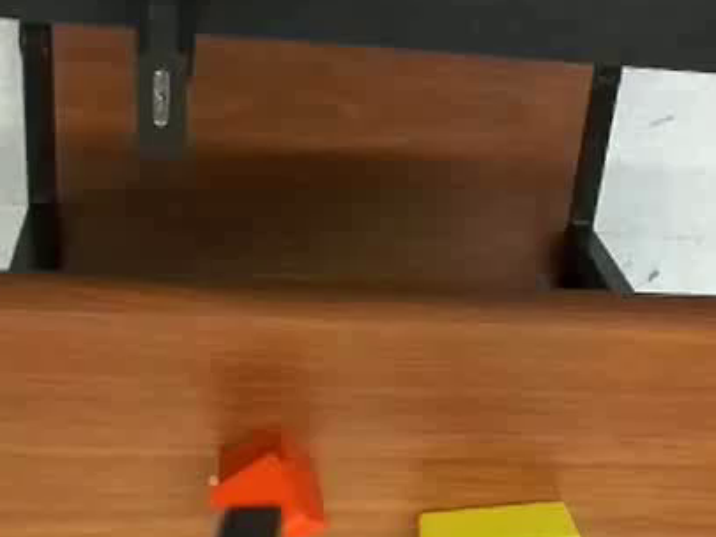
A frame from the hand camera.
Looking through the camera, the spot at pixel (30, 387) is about 0.48 meters away.
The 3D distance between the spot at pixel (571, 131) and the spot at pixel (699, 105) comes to 0.15 meters.
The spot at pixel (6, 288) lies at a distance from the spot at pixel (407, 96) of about 0.77 meters.
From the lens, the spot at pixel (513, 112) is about 1.22 meters away.
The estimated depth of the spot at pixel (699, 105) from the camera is 1.29 meters.
